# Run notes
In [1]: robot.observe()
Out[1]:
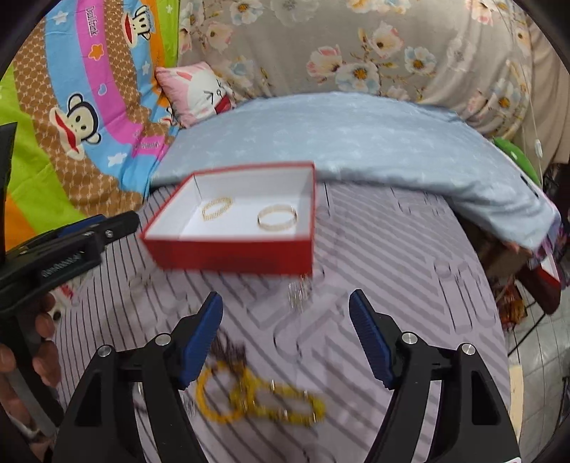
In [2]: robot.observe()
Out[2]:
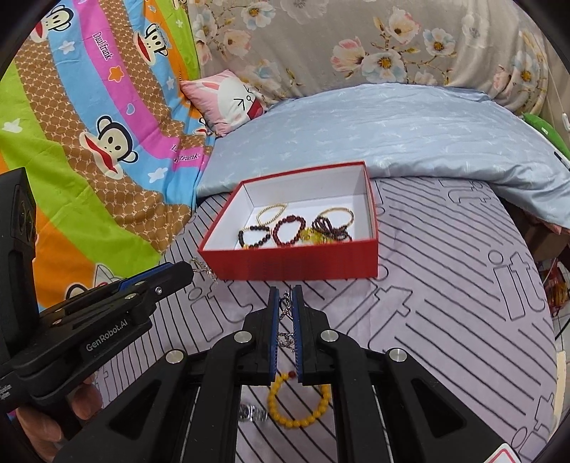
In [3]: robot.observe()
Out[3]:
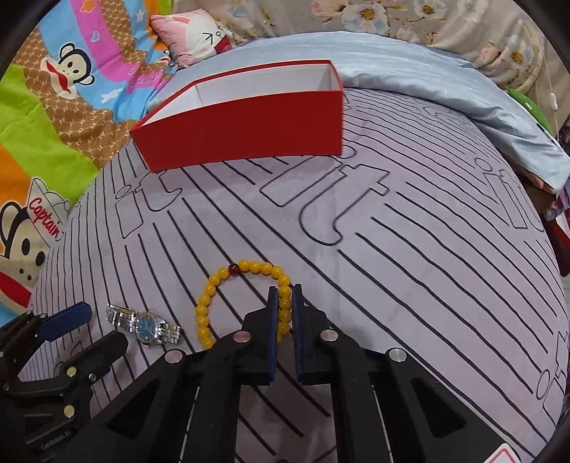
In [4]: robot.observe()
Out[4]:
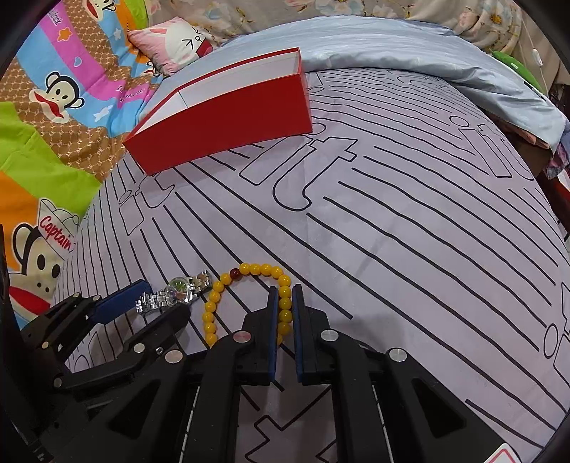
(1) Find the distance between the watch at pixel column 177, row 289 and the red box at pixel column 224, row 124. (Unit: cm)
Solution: 16.1
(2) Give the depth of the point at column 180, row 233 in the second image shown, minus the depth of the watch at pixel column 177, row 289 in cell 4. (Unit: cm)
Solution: 32.6
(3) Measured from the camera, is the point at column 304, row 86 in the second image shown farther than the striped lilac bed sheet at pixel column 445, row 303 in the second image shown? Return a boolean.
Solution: True
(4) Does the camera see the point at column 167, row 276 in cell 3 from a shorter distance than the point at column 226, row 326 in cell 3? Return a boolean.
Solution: False
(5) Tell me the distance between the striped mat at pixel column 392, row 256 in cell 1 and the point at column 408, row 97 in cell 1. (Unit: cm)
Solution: 105.0
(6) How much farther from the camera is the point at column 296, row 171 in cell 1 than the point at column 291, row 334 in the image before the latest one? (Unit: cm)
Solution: 24.2
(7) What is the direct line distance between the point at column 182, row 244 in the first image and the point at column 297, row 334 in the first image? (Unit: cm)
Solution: 16.5
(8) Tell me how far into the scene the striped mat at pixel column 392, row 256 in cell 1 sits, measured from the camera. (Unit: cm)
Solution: 26.6
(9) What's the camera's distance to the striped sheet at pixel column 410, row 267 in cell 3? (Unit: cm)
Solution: 12.5
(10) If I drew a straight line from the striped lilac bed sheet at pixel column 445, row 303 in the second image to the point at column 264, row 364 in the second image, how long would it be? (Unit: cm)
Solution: 22.4
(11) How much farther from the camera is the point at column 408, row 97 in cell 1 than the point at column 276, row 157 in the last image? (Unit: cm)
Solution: 62.8
